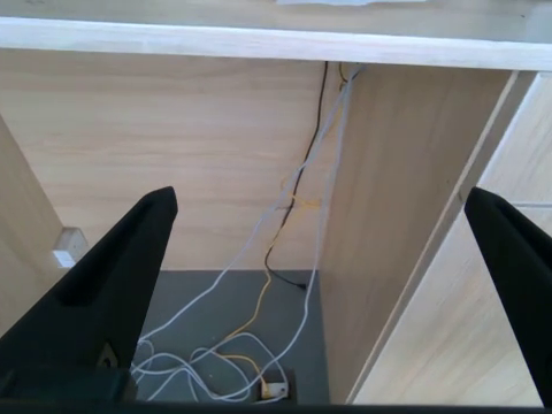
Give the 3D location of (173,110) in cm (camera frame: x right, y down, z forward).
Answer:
(-21.8, -20.3, 83.3)

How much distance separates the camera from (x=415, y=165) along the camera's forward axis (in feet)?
1.53

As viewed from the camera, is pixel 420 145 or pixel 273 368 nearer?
pixel 420 145

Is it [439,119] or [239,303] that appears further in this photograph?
[239,303]

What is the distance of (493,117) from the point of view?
311 mm

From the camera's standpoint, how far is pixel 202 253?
1.17 m

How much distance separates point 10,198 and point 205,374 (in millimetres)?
640

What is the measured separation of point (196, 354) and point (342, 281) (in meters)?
0.48

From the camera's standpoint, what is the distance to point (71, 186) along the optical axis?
993 millimetres

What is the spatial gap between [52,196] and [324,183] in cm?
70.5

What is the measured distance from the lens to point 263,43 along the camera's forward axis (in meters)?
0.25

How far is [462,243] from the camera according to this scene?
39.6 centimetres

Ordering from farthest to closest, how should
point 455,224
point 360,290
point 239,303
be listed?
point 239,303
point 360,290
point 455,224

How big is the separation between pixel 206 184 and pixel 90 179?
0.29m

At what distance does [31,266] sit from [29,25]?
0.89 metres

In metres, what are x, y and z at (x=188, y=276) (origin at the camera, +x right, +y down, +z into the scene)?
(-0.275, 0.224, 1.213)

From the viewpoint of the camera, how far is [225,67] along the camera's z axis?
2.502 ft

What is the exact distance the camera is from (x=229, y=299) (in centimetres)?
116.0

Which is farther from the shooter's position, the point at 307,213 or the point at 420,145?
the point at 307,213

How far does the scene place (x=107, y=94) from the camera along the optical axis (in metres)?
0.81

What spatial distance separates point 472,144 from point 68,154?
34.88 inches

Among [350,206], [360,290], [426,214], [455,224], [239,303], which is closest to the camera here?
[455,224]

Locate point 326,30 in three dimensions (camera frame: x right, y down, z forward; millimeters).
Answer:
(33, -114, 247)
